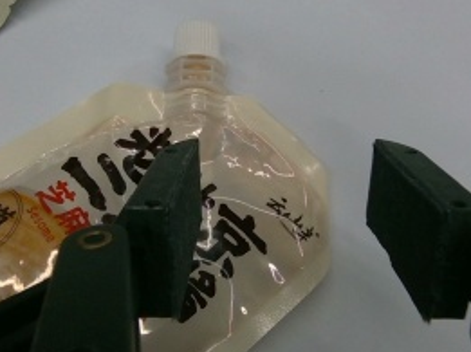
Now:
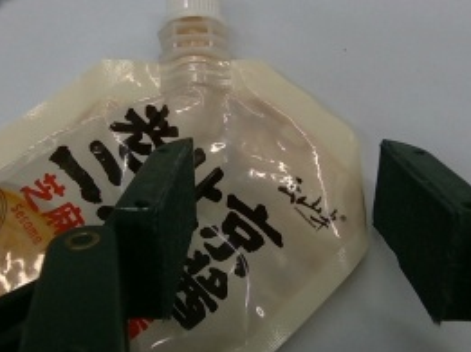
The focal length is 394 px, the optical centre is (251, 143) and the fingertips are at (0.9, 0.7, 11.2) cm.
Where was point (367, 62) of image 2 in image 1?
[339, 104]
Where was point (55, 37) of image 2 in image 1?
[67, 58]
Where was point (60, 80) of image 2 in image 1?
[71, 97]
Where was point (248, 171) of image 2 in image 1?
[239, 187]
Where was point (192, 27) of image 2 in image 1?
[197, 64]
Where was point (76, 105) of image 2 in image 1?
[87, 121]
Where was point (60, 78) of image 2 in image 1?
[71, 96]
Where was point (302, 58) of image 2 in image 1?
[286, 98]
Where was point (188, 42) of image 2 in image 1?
[192, 76]
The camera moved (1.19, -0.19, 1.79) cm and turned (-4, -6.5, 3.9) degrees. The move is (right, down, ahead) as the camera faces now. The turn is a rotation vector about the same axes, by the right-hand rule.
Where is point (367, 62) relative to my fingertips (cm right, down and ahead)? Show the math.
In image 1: (339, 104)
Lens distortion: small
Corrected for the turn = (339, 104) rotated by (4, 6.5, -3.9) degrees = (385, 66)
Shift in x = 385 − 367 = 18 px
Pixels from centre = 385 − 251 = 134 px
Depth = (focal length × move right − pixels from centre × move ahead) / shift = (394 × 1.19 − 134 × 1.79) / 18 = (468.86 − 239.86) / 18 = 229 / 18 = 12.7 cm
Right of the camera = (x − centre x) × depth / focal length = (367 − 251) × 12.7 / 394 = 3.7 cm
Down from the camera = (y − centre y) × depth / focal length = (62 − 143) × 12.7 / 394 = -2.6 cm
From the fingertips = (right, down, depth) − fingertips = (3.7, -2.6, 12.7) − (0.9, 0.7, 11.2) = (2.8, -3.3, 1.5) cm
If I closed now, would that point be between the fingertips? no
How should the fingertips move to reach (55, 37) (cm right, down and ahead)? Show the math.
In image 1: (67, 58)
Lens distortion: small
Corrected for the turn = (67, 58) rotated by (4, 6.5, -3.9) degrees = (110, 44)
Shift in x = 110 − 55 = 55 px
Pixels from centre = 110 − 251 = -141 px
Depth = (focal length × move right − pixels from centre × move ahead) / shift = (394 × 1.19 − (-141) × 1.79) / 55 = (468.86 − (-252.39)) / 55 = 721.25 / 55 = 13.1 cm
Right of the camera = (x − centre x) × depth / focal length = (55 − 251) × 13.1 / 394 = -6.5 cm
Down from the camera = (y − centre y) × depth / focal length = (37 − 143) × 13.1 / 394 = -3.5 cm
From the fingertips = (right, down, depth) − fingertips = (-6.5, -3.5, 13.1) − (0.9, 0.7, 11.2) = (-7.4, -4.2, 1.9) cm
If I closed now, would that point be between the fingertips? no
